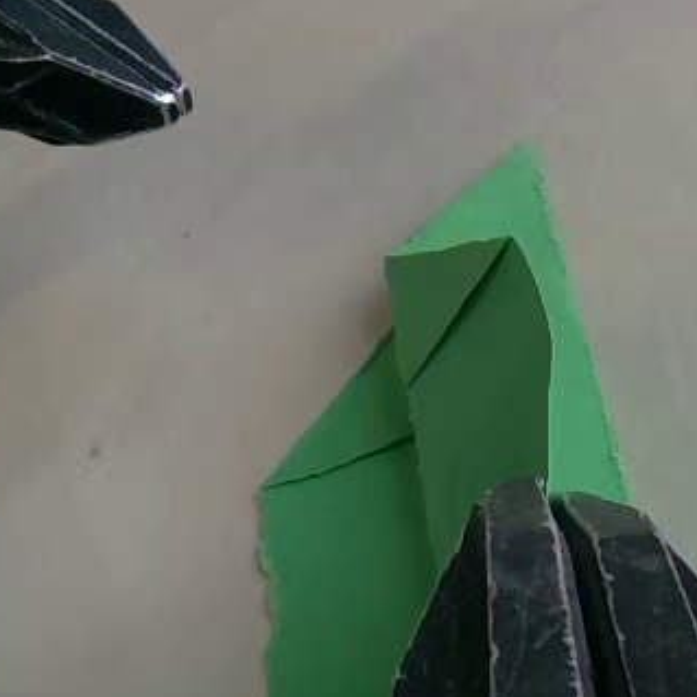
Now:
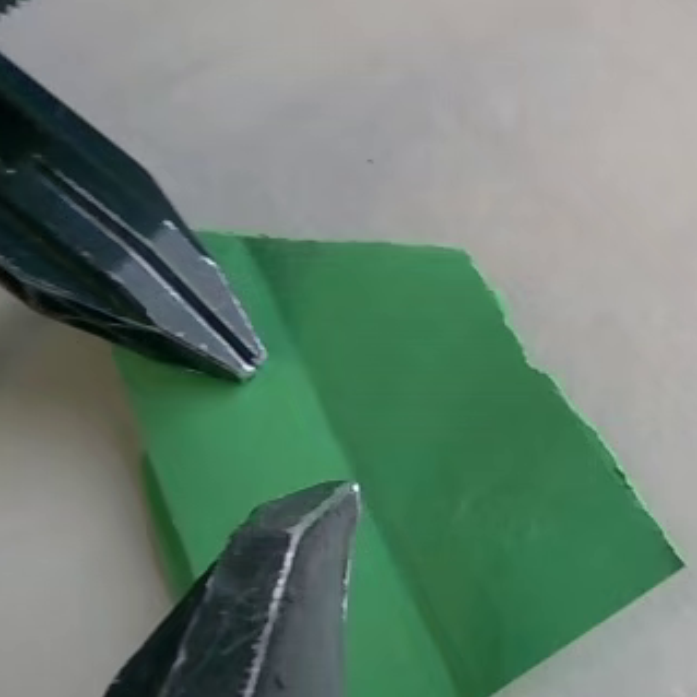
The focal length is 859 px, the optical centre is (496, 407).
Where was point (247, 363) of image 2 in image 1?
moved
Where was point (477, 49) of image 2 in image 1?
out of view
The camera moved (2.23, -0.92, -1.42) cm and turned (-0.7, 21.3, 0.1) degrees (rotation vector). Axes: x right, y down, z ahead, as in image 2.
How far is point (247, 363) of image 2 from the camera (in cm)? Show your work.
Same point in image 1: it moved, so can't triangulate
Depth by eye ≈ 16.8 cm
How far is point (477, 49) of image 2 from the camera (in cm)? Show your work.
Same point in image 1: out of view, so can't triangulate
Depth by eye ≈ 21.4 cm
